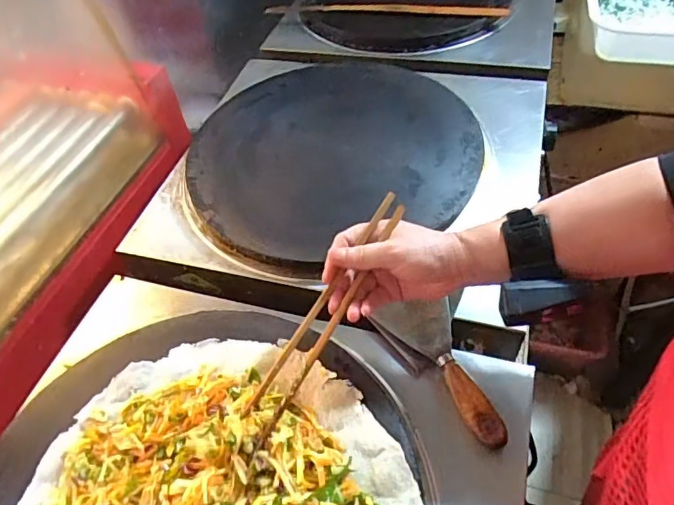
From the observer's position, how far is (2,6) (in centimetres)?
60.9

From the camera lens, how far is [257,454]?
41.4 cm

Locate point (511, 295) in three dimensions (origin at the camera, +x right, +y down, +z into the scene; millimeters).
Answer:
(141, 35, 408)

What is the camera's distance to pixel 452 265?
0.434 metres

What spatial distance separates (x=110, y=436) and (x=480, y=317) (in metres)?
0.367

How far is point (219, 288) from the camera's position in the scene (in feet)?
2.045

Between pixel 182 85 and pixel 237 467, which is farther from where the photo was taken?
pixel 182 85

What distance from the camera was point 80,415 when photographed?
0.472m

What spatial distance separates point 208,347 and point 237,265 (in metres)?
0.115

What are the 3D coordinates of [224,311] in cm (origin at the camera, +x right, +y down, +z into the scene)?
(-12.0, 6.2, 53.6)

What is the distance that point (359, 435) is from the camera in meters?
0.441

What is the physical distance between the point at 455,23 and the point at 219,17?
0.425 metres

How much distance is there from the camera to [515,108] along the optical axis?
0.727 metres

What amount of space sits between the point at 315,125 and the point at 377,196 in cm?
16.1

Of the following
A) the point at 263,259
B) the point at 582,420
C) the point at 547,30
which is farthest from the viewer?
the point at 582,420

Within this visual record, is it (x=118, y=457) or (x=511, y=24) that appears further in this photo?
(x=511, y=24)

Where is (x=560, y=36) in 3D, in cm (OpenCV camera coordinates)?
(46.1, -44.6, 104.3)

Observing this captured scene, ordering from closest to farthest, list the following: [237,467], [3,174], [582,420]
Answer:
[237,467] → [3,174] → [582,420]

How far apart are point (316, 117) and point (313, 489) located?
19.57 inches

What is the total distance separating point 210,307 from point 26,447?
8.14 inches

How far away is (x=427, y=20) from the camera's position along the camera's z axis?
0.855 meters

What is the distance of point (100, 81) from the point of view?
28.25 inches

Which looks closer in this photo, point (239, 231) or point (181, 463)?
point (181, 463)
